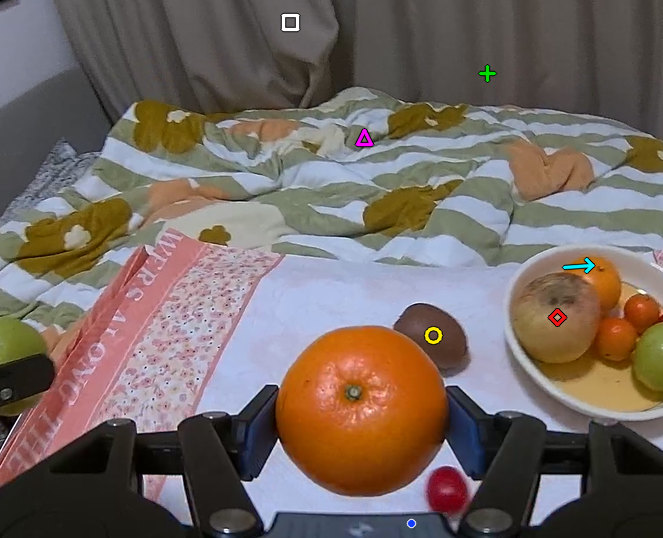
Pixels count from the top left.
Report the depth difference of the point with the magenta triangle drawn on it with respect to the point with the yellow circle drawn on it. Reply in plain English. The point with the magenta triangle drawn on it sits deeper in the scene than the point with the yellow circle drawn on it, by 806 millimetres.
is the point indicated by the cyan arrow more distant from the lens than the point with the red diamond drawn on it yes
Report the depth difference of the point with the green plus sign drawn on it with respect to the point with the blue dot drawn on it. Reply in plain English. The range offset of the point with the green plus sign drawn on it beyond the point with the blue dot drawn on it is 1243 millimetres.
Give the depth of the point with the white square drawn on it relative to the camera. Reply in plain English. From the viewpoint of this photo, the point with the white square drawn on it is 1217 millimetres away.
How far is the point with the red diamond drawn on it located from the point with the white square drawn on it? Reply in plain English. Going straight from the point with the red diamond drawn on it to the point with the white square drawn on it covers 1267 millimetres.
